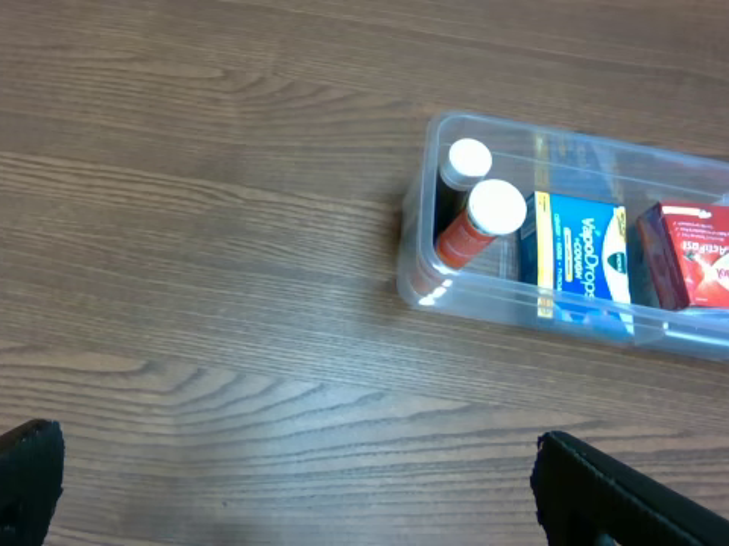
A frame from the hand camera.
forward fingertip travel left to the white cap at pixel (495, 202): 21cm
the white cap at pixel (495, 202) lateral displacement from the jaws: right: 12cm
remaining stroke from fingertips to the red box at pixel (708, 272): 26cm
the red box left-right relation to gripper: right
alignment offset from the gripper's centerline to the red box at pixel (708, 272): right: 31cm, then down: 9cm
